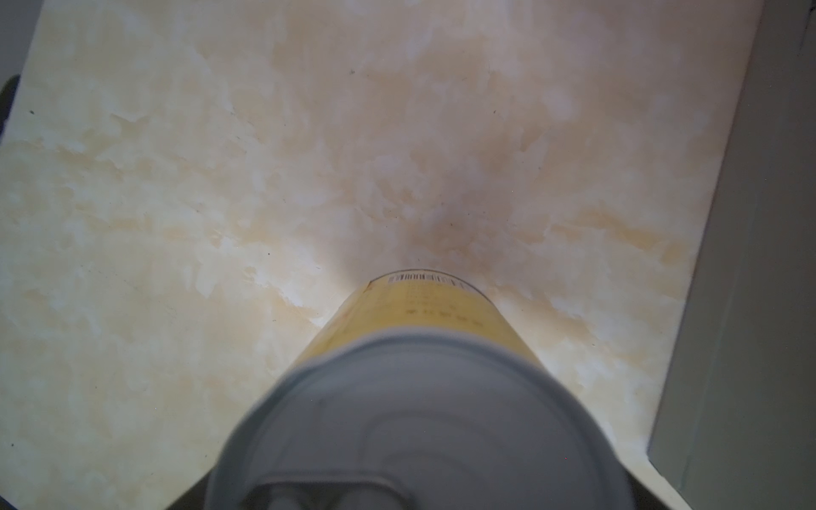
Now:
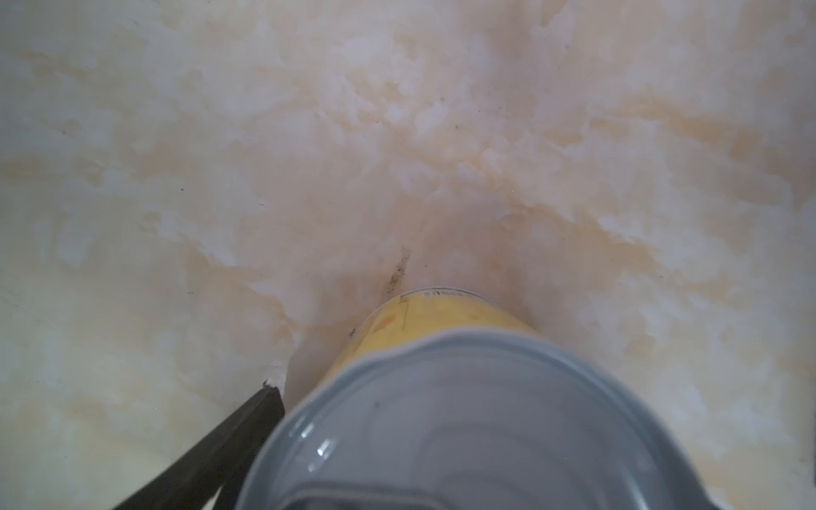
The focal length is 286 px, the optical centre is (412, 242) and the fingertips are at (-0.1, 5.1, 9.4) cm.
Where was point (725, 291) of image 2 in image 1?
[642, 360]
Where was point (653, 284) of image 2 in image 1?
[586, 349]
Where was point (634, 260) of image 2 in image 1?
[574, 330]
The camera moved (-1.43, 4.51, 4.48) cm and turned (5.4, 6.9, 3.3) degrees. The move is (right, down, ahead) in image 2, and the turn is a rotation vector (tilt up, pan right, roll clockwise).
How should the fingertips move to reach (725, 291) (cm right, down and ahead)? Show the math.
Same point in image 1: (642, 360)
Lens distortion: small
Without the rotation = (642, 360) rotated by (-5.4, -6.9, -3.3) degrees = (604, 369)
Shift in x = 604 - 725 = -121 px
Pixels from centre = 604 - 412 = 192 px
Depth = (focal length × move right - pixels from centre × move ahead) / shift = (286 × (-1.43) - 192 × 4.48) / (-121) = (-408.98 - 860.16) / (-121) = -1269.14 / (-121) = 10.5 cm
Right of the camera = (x - centre x) × depth / focal length = (725 - 412) × 10.5 / 286 = 11.5 cm
Down from the camera = (y - centre y) × depth / focal length = (291 - 242) × 10.5 / 286 = 1.8 cm
From the fingertips = (right, down, depth) - fingertips = (11.5, 1.8, 10.5) - (-0.1, 5.1, 9.4) = (11.6, -3.3, 1.1) cm
Would closing now pinch that exact spot? no
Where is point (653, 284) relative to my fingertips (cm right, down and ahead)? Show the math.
Same point in image 1: (586, 349)
Lens distortion: small
Without the rotation = (586, 349) rotated by (-5.4, -6.9, -3.3) degrees = (554, 364)
Shift in x = 554 - 653 = -99 px
Pixels from centre = 554 - 412 = 142 px
Depth = (focal length × move right - pixels from centre × move ahead) / shift = (286 × (-1.43) - 142 × 4.48) / (-99) = (-408.98 - 636.16) / (-99) = -1045.14 / (-99) = 10.6 cm
Right of the camera = (x - centre x) × depth / focal length = (653 - 412) × 10.6 / 286 = 8.9 cm
Down from the camera = (y - centre y) × depth / focal length = (284 - 242) × 10.6 / 286 = 1.6 cm
From the fingertips = (right, down, depth) - fingertips = (8.9, 1.6, 10.6) - (-0.1, 5.1, 9.4) = (9.0, -3.5, 1.2) cm
Would closing now pinch that exact spot? no
